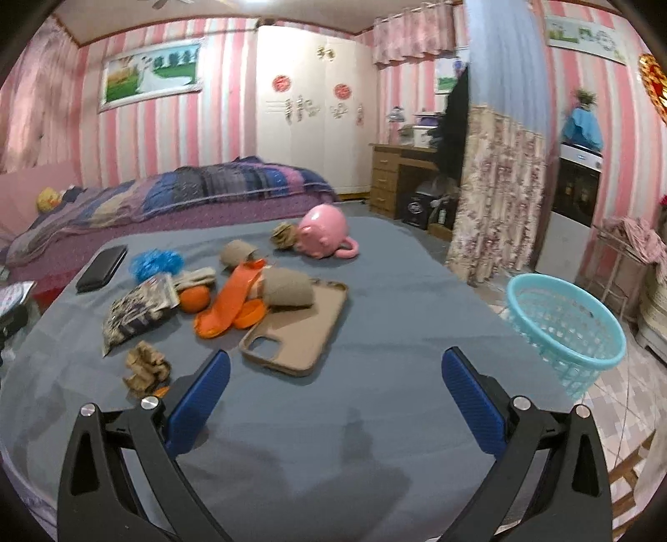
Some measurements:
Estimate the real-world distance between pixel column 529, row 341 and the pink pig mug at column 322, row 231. Roughly 331 millimetres.
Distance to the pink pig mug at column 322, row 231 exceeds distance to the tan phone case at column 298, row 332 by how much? Roughly 132 millimetres.
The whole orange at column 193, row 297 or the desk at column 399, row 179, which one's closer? The whole orange.
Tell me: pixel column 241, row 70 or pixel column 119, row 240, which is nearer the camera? Pixel column 119, row 240.
